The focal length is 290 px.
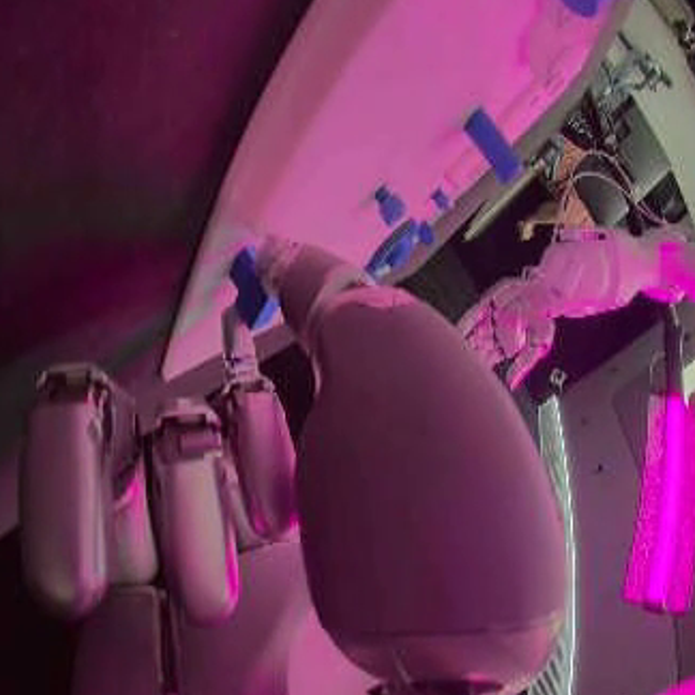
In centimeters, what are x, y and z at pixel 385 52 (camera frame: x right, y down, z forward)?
(1.2, -6.8, 6.7)

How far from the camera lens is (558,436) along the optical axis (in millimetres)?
2104

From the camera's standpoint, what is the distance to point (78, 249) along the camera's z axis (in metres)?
0.06

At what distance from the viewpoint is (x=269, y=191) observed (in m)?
0.09

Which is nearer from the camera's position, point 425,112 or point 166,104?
point 166,104

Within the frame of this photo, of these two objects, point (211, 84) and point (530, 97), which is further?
point (530, 97)

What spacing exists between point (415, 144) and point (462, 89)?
32 millimetres

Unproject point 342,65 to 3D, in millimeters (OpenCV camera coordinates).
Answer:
(0, -60, 64)

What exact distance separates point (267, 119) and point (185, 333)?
10.2 centimetres

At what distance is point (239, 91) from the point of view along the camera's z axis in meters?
0.07

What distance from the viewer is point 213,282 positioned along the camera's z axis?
0.400 ft

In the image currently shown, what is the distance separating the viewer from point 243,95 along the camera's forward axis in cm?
7.0

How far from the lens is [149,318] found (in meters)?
0.11

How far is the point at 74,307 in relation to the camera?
0.235ft

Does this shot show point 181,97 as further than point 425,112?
No

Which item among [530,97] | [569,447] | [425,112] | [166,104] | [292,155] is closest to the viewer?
[166,104]

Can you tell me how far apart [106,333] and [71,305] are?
0.03 m

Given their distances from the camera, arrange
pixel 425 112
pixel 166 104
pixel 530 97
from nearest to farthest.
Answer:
pixel 166 104 < pixel 425 112 < pixel 530 97

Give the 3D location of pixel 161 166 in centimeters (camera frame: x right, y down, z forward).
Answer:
(-5.3, -4.4, 6.7)

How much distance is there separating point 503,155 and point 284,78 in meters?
0.13

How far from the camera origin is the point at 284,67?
67mm

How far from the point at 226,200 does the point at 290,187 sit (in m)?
0.02

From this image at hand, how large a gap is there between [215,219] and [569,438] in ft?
9.09
